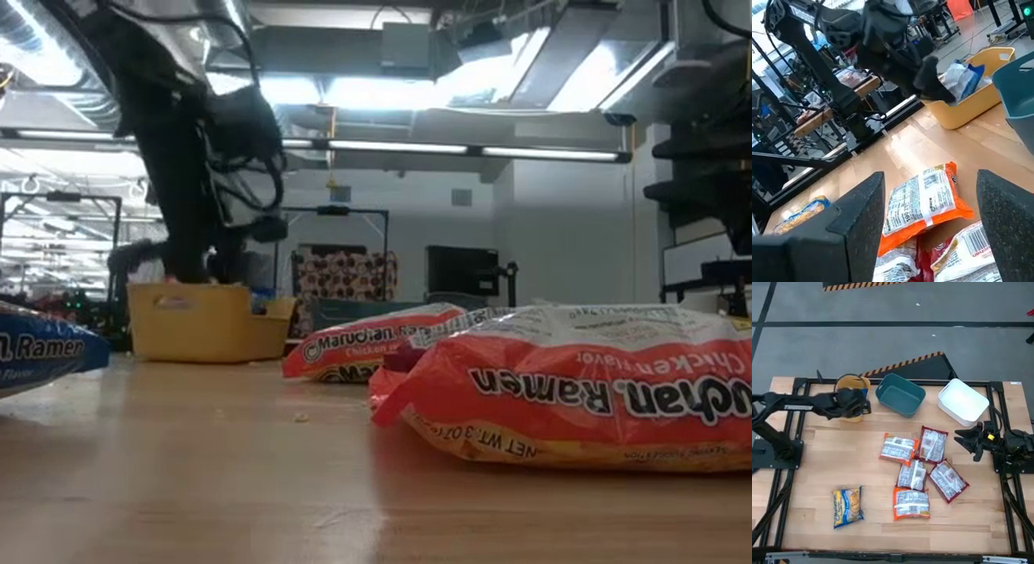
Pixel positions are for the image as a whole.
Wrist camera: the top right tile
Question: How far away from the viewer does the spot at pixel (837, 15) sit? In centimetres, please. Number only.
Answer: 48.8

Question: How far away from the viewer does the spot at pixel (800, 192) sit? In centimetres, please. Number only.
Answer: 76.1

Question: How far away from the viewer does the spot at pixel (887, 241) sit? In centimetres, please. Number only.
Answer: 30.2

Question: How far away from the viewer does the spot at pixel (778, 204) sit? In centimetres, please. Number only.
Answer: 76.0

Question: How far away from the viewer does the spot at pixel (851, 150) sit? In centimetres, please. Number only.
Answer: 75.2

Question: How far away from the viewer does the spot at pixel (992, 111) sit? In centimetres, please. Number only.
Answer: 49.9

